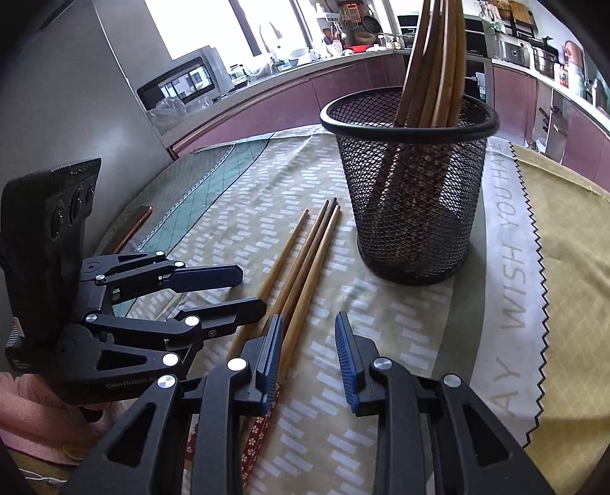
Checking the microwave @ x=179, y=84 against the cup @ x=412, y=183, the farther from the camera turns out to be the microwave.
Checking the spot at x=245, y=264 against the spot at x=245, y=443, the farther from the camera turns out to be the spot at x=245, y=264.
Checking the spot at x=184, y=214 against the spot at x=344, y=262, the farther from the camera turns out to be the spot at x=184, y=214.
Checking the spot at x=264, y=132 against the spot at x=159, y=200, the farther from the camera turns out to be the spot at x=264, y=132.
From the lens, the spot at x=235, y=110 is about 0.651 m away.
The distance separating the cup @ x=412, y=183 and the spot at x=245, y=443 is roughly 0.154 m.
